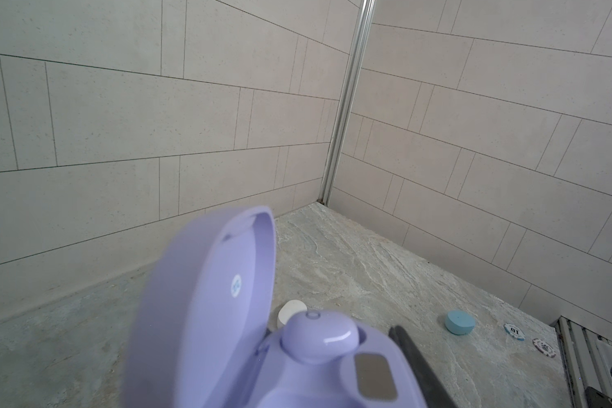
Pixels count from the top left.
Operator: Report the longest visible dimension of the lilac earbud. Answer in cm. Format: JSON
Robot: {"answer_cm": 2.2}
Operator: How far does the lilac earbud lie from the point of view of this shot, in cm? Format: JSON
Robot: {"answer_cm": 7.6}
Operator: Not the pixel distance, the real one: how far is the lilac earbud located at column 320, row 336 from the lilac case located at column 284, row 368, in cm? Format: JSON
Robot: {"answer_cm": 1.2}
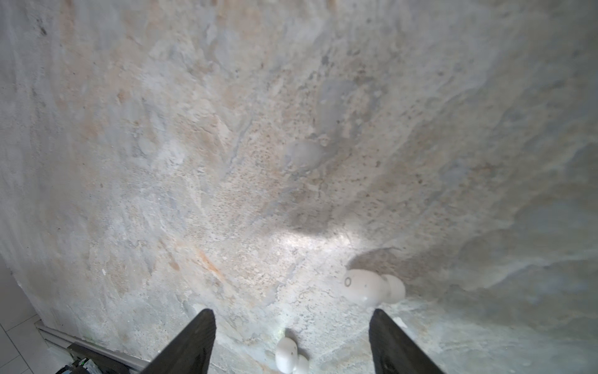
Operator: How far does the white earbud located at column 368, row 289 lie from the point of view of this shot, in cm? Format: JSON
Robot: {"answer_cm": 9.9}
